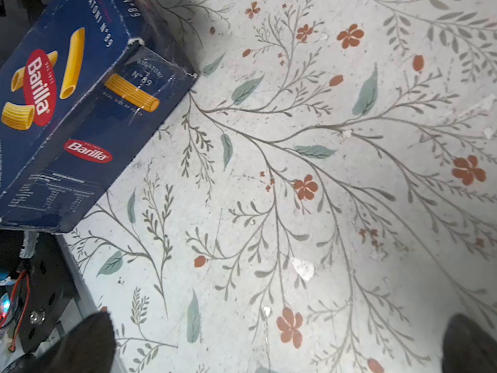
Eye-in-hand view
What distance is the box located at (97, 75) from the robot's fingertips? No need to be exact.
21 centimeters
